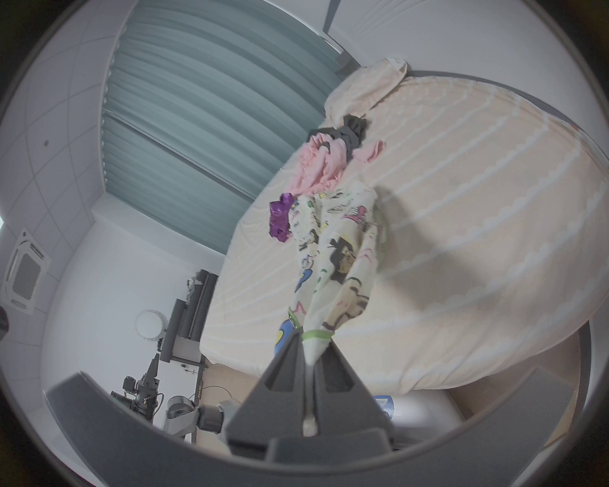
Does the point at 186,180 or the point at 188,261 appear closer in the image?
the point at 186,180

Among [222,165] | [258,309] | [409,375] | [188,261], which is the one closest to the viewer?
[409,375]

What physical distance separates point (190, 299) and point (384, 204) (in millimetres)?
2983

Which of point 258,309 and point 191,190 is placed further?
point 191,190

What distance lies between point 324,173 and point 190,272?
3.16 m

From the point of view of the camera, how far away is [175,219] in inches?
88.44

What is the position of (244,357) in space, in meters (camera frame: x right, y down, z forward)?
(-0.206, 0.395, 0.481)

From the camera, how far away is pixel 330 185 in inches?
20.18

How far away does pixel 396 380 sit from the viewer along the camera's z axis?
164 millimetres

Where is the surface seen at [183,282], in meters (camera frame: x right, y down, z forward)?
(-2.187, 0.701, 2.541)

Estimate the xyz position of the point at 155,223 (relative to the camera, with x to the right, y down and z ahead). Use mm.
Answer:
(-2608, -360, 2263)

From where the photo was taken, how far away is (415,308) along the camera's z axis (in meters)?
0.19

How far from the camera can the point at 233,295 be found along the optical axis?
33.22 inches

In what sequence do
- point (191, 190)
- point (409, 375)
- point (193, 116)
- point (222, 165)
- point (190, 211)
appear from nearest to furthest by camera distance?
point (409, 375) → point (193, 116) → point (222, 165) → point (191, 190) → point (190, 211)

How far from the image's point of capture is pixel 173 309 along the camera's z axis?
80.12 inches

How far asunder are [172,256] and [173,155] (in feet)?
5.56

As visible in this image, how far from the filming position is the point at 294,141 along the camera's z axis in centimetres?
143.4

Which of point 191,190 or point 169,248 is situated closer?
point 191,190

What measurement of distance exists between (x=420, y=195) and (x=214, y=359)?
1.11m

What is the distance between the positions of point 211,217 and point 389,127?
8.052 feet

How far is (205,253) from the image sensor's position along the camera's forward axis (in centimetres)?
271.8

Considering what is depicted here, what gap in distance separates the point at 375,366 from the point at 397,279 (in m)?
0.14

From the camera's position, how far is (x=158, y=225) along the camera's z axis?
90.47 inches
